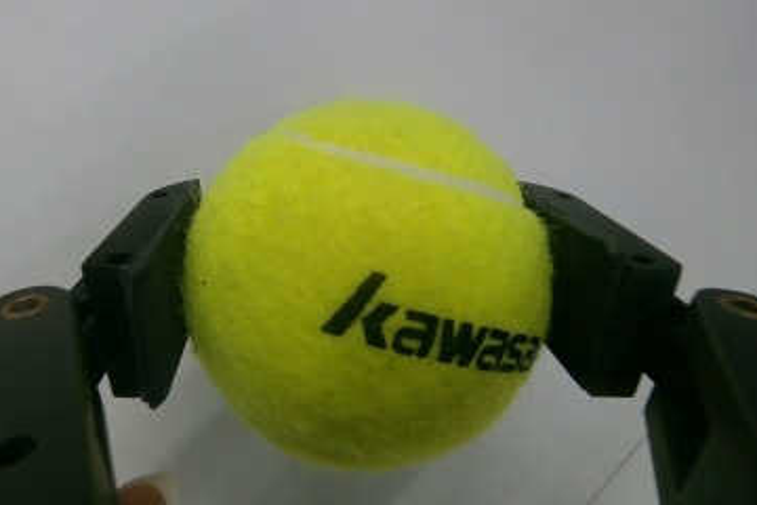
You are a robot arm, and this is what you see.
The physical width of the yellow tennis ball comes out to 6.4 cm.
